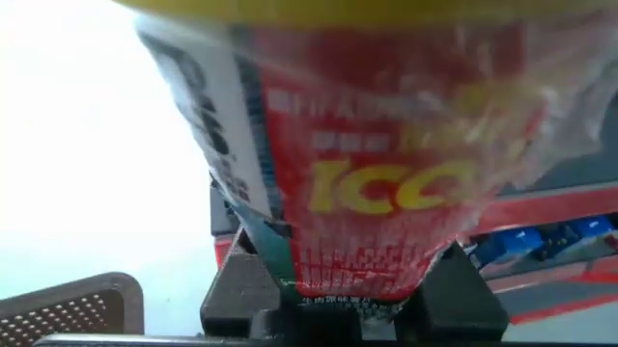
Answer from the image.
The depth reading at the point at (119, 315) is 33 cm.
